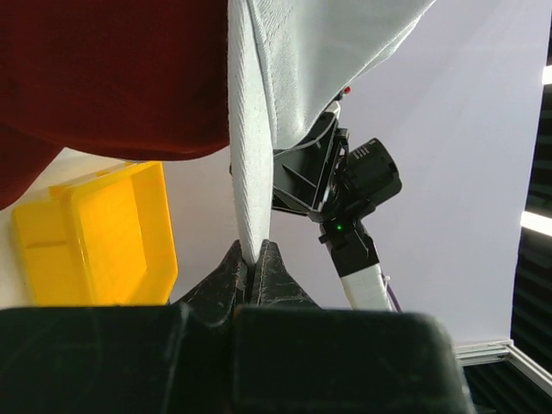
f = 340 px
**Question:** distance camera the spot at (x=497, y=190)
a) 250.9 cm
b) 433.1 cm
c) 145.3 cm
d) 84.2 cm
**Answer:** d)

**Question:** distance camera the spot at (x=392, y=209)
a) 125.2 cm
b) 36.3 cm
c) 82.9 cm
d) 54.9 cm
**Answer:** c)

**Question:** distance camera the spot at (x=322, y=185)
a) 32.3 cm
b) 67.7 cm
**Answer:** a)

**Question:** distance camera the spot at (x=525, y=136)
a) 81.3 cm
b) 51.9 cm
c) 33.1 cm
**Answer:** a)

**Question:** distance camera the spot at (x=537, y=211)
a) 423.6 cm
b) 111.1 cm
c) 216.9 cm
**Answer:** c)

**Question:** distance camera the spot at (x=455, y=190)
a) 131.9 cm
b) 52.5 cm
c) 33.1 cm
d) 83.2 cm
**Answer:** d)

